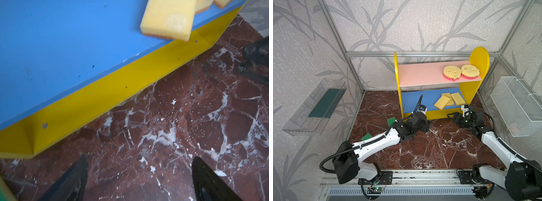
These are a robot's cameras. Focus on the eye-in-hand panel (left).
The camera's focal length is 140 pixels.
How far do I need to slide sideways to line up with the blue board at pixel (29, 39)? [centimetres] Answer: 15.0 cm left
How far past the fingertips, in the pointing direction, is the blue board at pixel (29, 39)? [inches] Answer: 5.5 in
